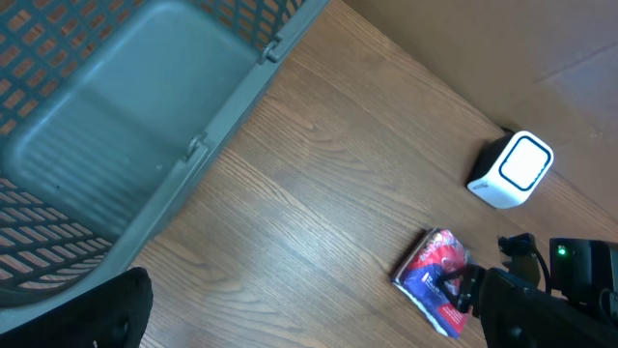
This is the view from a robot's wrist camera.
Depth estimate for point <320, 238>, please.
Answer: around 0.519 meters
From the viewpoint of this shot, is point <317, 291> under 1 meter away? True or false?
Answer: true
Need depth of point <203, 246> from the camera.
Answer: around 0.474 meters
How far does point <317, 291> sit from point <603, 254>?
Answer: around 0.359 meters
